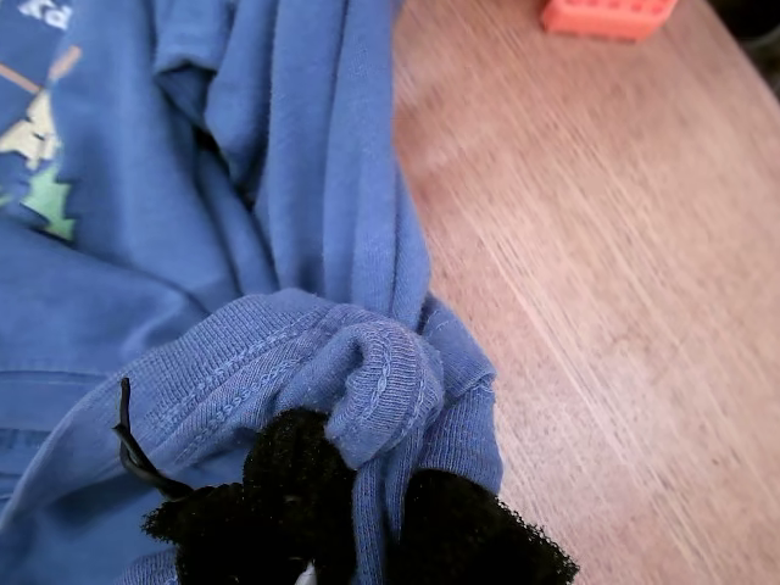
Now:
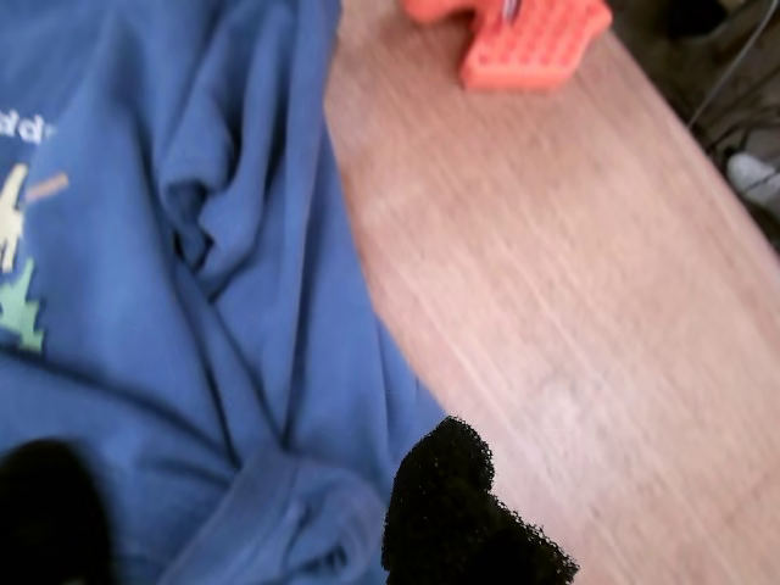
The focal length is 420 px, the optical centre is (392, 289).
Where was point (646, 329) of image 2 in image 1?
[729, 295]
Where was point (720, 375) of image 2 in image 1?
out of view
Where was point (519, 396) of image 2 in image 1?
[588, 353]
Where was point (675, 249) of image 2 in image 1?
[763, 212]
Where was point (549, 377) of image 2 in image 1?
[621, 336]
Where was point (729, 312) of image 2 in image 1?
out of view
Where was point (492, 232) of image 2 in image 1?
[568, 180]
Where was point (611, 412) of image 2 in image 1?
[687, 379]
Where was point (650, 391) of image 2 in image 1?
[730, 361]
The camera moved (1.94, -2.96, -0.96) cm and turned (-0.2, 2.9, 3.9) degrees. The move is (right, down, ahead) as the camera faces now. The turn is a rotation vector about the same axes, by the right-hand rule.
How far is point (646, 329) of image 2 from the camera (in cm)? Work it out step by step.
Same point in image 1: (729, 295)
Lens distortion: small
Corrected for the turn = (729, 295) rotated by (0.2, -2.9, -3.9) degrees = (695, 272)
Disparity in y = 272 − 329 = -57 px
Pixels from centre = 272 − 289 = -17 px
Depth = (focal length × move down − pixels from centre × move ahead) / disparity = (420 × (-2.96) − (-17) × (-0.96)) / (-57) = (-1243.2 − 16.32) / (-57) = -1259.52 / (-57) = 22.1 cm
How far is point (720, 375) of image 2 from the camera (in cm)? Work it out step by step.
Same point in image 1: out of view, so can't triangulate
Depth by eye ≈ 22.2 cm
